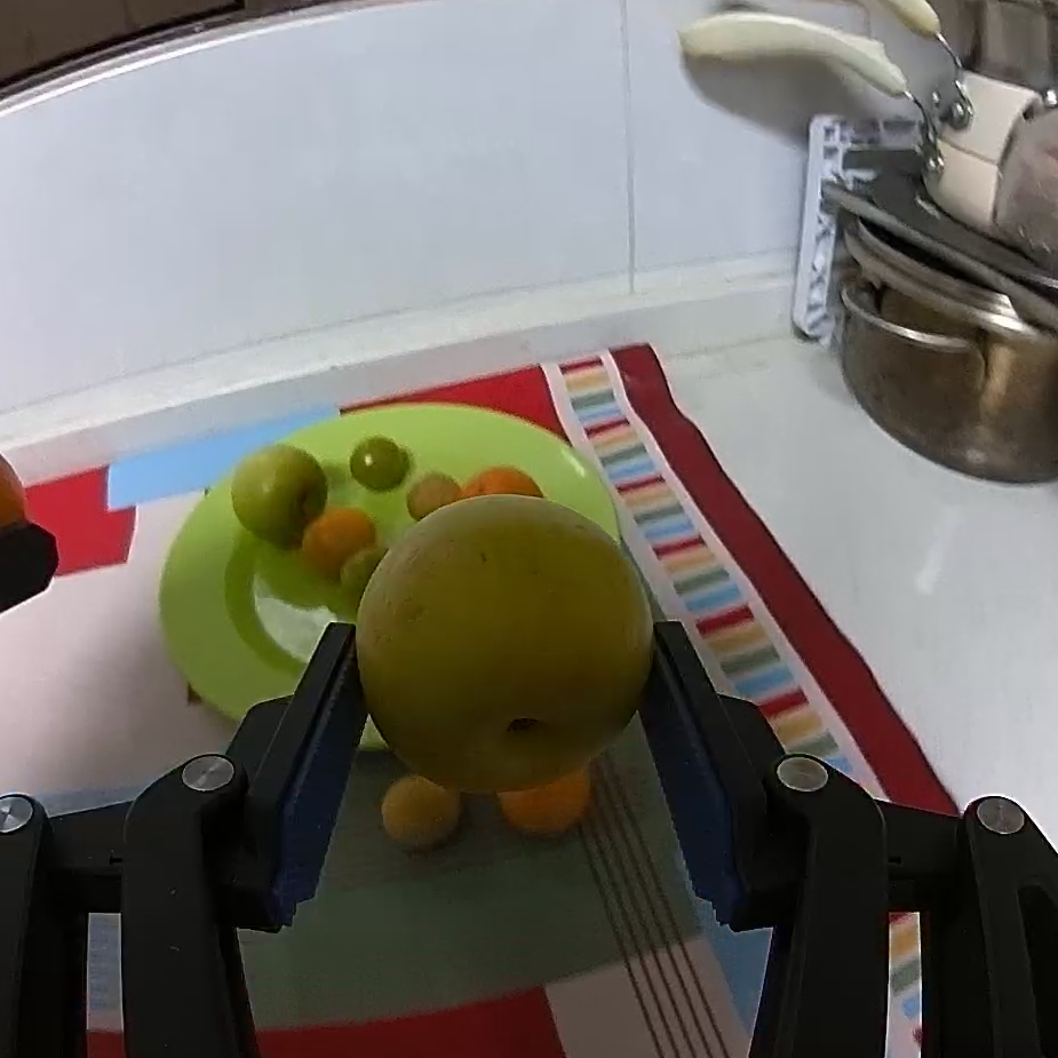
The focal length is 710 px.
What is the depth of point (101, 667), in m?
0.293
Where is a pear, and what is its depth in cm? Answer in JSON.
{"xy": [504, 639], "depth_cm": 9.6}
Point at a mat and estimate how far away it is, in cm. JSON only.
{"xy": [724, 578], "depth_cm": 31.2}
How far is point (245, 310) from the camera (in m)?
0.400
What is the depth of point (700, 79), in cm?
38.2
